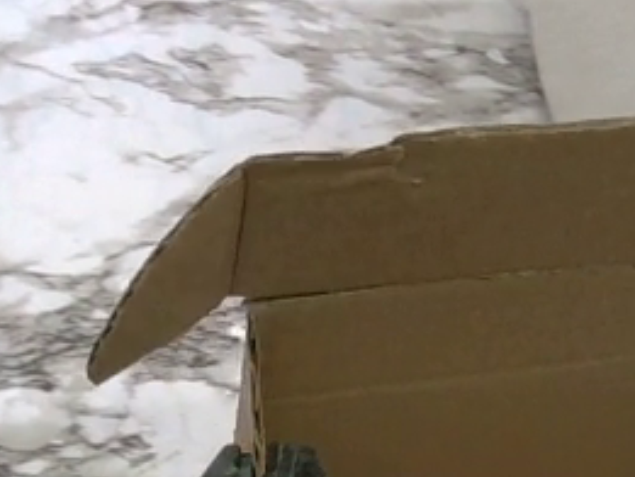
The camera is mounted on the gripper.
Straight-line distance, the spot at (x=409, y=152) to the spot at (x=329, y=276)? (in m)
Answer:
about 0.024 metres
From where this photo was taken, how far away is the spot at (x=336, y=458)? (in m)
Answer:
about 0.179 metres
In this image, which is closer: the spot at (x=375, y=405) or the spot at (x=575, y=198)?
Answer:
the spot at (x=575, y=198)
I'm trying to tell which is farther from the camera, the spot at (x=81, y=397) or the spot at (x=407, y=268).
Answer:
the spot at (x=81, y=397)
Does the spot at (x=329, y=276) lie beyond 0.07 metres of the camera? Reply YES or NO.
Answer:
YES
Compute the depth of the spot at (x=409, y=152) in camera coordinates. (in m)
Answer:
about 0.127 metres
